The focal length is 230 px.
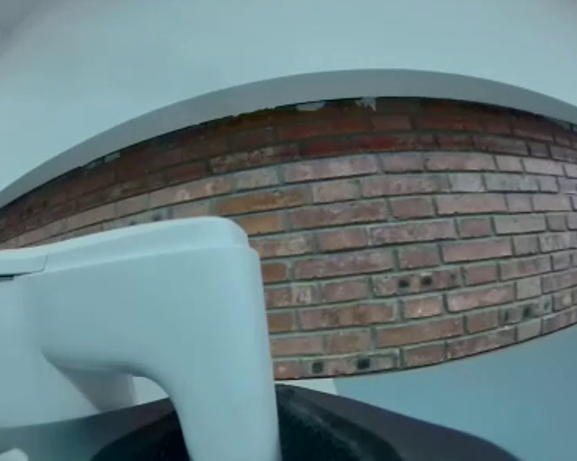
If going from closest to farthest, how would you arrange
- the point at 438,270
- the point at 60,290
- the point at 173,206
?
1. the point at 60,290
2. the point at 438,270
3. the point at 173,206

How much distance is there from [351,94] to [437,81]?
0.206 m

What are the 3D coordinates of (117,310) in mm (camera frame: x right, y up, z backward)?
(-52, -23, -57)

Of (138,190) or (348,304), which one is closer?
(348,304)

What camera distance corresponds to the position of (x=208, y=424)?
0.057 meters

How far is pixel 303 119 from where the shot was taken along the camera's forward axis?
591 millimetres

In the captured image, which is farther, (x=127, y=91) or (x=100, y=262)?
(x=127, y=91)

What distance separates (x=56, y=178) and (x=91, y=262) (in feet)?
3.180

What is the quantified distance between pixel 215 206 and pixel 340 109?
40.2 centimetres

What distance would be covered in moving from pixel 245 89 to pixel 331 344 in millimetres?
593

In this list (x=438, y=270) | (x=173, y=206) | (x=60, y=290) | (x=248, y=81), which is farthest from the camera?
(x=173, y=206)

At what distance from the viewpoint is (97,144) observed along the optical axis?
506 millimetres

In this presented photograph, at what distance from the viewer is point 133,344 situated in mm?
57

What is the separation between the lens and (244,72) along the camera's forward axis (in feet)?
1.534

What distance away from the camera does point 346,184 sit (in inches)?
21.88

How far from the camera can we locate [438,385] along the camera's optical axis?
0.399 meters

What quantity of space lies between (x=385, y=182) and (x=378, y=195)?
0.038 metres

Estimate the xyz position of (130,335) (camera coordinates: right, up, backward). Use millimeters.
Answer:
(-48, -31, -57)

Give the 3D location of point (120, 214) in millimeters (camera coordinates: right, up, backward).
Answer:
(-471, 61, -575)

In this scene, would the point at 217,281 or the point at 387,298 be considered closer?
the point at 217,281

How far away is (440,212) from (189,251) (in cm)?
61.6

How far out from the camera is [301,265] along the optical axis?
52.7cm

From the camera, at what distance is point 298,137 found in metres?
0.582
